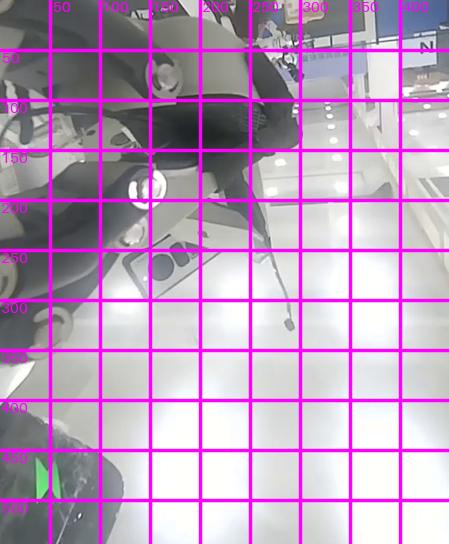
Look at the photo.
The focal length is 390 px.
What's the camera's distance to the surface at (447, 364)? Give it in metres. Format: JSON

{"answer_m": 4.97}

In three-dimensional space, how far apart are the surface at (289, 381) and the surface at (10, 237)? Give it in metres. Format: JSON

{"answer_m": 5.03}

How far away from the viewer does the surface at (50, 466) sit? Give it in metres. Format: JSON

{"answer_m": 0.64}

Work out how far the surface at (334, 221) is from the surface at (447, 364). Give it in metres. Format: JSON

{"answer_m": 2.67}

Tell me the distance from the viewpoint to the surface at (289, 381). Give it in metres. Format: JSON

{"answer_m": 4.93}

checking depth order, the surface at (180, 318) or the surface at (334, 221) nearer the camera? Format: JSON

{"answer": "surface at (180, 318)"}

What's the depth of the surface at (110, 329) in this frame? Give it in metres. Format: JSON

{"answer_m": 5.53}

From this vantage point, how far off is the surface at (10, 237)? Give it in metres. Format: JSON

{"answer_m": 0.07}

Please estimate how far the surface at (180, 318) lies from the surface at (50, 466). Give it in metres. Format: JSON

{"answer_m": 4.97}

